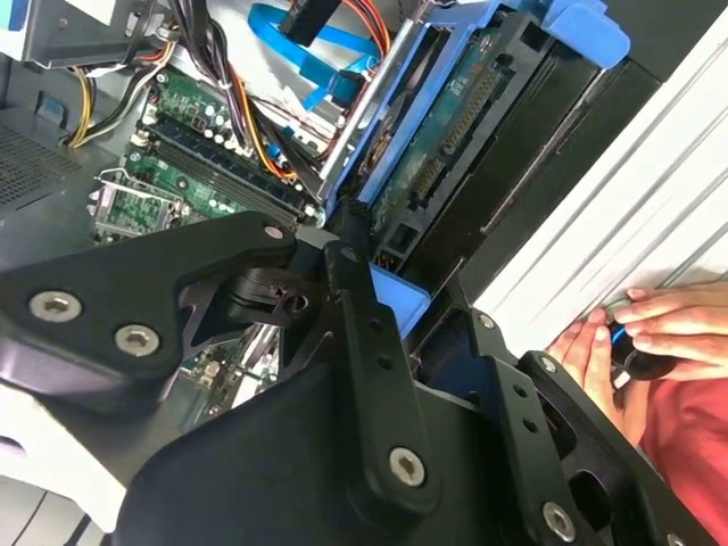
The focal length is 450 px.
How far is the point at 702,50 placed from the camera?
0.330m

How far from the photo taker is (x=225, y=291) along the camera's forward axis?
0.101 metres

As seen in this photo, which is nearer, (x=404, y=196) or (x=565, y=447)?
(x=565, y=447)

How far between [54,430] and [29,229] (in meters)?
0.315

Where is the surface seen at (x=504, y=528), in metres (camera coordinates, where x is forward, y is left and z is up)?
(0.067, -0.021, -0.039)

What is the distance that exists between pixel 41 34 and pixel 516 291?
0.400 metres

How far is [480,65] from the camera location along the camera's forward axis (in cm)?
11.1

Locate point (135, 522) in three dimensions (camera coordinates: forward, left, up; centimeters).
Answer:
(5.0, 2.5, -2.8)

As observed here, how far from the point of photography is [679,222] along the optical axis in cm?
39.3

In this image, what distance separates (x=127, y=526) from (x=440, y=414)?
54mm

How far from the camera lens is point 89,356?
0.196 ft

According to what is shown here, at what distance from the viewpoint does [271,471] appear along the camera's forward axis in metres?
0.061

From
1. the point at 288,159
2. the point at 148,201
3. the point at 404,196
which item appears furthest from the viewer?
the point at 148,201

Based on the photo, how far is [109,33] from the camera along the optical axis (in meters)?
0.262

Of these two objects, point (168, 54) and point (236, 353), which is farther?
point (236, 353)

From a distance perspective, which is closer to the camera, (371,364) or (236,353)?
(371,364)

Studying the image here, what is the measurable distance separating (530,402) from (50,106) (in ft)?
1.433

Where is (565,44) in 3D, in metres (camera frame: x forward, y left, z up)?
(0.100, -0.046, 0.051)

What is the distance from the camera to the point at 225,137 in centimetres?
35.8

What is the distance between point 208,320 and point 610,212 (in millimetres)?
392

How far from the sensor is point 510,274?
429 millimetres

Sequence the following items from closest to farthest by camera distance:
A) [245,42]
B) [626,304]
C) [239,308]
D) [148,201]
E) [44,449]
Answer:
[44,449], [239,308], [245,42], [148,201], [626,304]

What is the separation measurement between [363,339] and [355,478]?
2.7 centimetres
